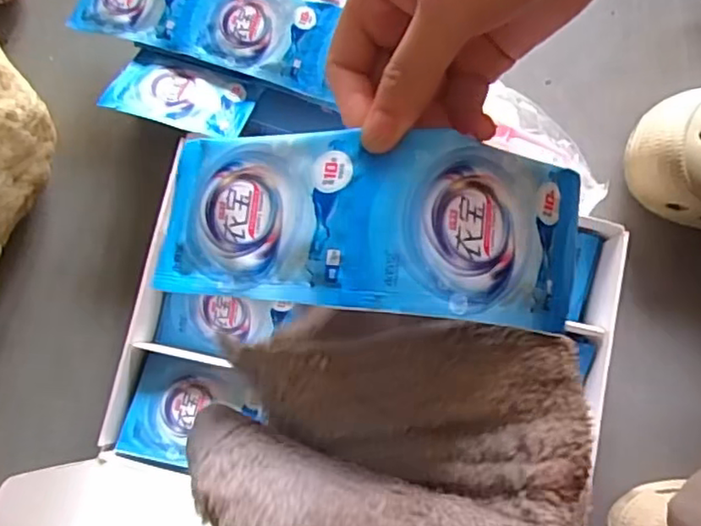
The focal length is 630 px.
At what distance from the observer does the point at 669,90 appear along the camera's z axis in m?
0.472

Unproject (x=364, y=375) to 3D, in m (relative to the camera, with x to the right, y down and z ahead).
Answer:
(0.006, 0.044, 0.242)

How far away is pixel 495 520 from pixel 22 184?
0.358 metres

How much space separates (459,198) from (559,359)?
0.078 m

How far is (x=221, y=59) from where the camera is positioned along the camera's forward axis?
426 mm

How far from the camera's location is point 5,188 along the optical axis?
1.302 feet

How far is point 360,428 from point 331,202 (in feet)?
0.296

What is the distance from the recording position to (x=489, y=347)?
0.235 meters

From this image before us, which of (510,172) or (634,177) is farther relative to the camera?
(634,177)

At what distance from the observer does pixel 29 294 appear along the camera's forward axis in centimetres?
43.2

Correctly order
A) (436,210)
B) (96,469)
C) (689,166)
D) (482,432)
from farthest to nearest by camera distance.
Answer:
(689,166) > (96,469) > (482,432) > (436,210)

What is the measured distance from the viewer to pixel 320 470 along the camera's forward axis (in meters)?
0.233

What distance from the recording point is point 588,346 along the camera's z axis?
0.388 m

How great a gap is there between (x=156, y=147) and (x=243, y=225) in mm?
273

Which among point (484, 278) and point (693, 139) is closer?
point (484, 278)

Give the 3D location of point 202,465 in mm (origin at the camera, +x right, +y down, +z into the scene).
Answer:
(-56, 76, 235)

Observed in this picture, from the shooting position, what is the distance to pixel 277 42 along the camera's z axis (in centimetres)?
42.4

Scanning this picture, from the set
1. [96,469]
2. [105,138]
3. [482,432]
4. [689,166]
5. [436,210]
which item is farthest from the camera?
[105,138]

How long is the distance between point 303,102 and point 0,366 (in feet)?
0.910

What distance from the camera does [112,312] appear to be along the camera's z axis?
446mm

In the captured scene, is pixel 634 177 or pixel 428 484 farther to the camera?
pixel 634 177

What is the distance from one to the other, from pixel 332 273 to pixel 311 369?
0.043 metres

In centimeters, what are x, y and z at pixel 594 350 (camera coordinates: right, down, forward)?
(15.1, 5.4, 38.7)
